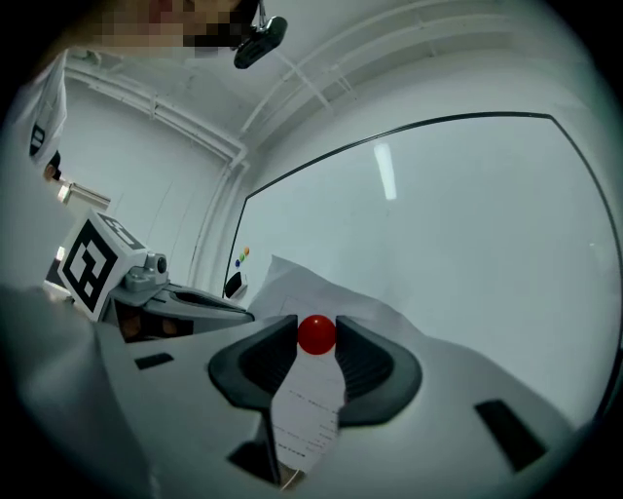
Euclidean distance pixel (273, 161) to the red magnet at (316, 333) (cm) ... 205.0
depth at the red magnet at (316, 333) (cm) ... 10.3
farther object (pixel (376, 185) | pixel (325, 133)) ... pixel (325, 133)
spatial distance pixel (325, 133) to pixel (275, 150) (cm) ... 93.0
nearer item, pixel (199, 315) vs pixel (273, 161) ... pixel (199, 315)
